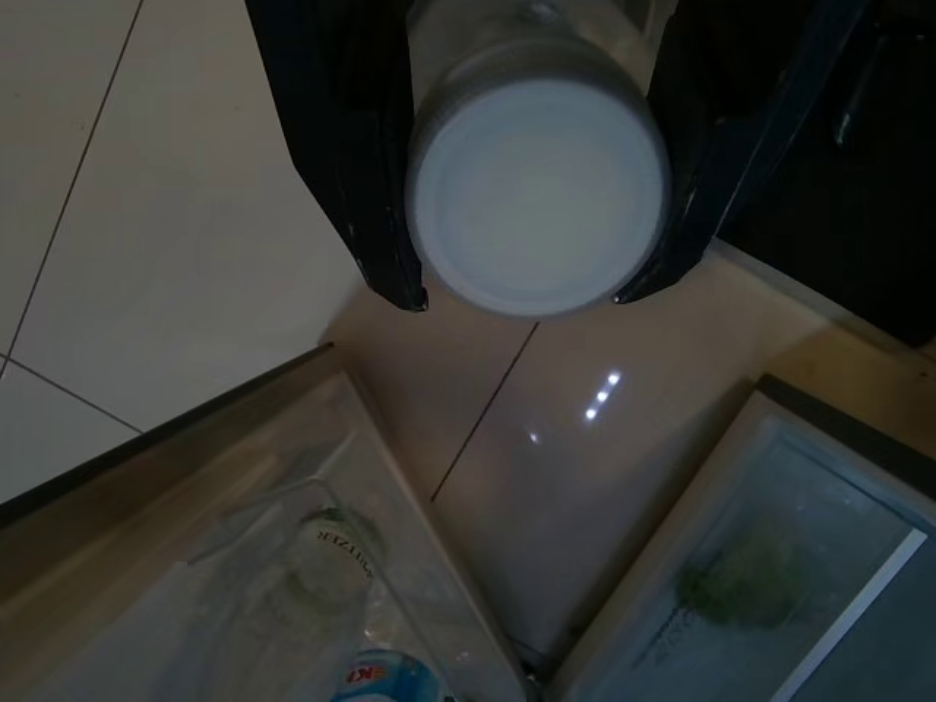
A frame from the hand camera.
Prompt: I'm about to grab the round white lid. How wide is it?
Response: About 3.3 cm.

